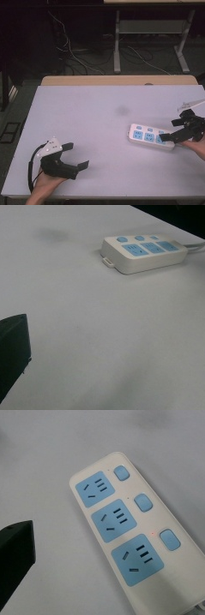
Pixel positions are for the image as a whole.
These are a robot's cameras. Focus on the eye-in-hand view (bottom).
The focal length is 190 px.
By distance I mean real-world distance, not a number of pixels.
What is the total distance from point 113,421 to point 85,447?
57mm

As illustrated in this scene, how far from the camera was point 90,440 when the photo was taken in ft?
0.879

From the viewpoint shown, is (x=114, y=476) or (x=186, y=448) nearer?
(x=114, y=476)

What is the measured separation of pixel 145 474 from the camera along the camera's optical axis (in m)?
0.222

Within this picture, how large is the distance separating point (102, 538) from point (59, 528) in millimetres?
71

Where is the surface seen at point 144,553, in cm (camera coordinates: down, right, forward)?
(3.5, 3.6, 15.6)

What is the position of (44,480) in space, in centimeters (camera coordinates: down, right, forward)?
(-4.4, -8.0, 25.8)

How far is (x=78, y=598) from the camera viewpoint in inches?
7.18

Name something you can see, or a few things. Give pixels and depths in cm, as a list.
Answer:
- power strip [142, 534]: 16.3 cm

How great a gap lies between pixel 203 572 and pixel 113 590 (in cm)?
8.1

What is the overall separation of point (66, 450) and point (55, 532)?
0.126 meters

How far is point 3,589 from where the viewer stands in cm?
6.4

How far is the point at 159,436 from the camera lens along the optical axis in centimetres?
23.9

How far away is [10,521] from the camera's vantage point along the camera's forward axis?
24.3 centimetres

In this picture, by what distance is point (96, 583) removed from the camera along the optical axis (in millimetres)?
184

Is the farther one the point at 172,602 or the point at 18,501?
the point at 18,501

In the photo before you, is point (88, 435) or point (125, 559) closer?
point (125, 559)

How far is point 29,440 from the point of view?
0.303 m
